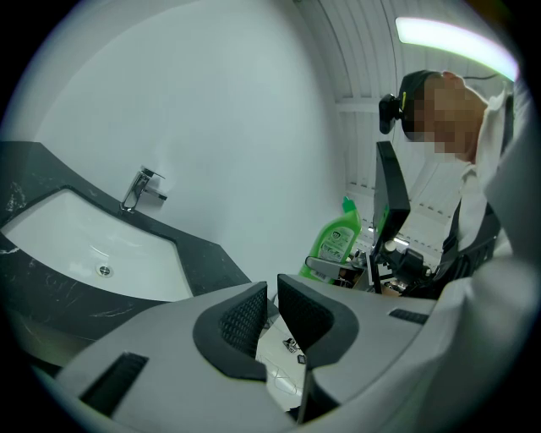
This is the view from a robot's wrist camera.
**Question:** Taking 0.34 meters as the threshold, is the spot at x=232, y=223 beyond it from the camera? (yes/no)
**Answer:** Yes.

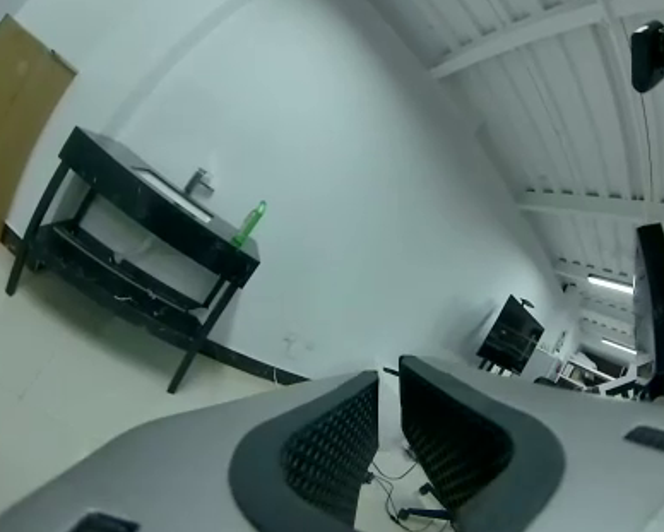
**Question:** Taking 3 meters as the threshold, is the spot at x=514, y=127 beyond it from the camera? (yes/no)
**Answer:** No.

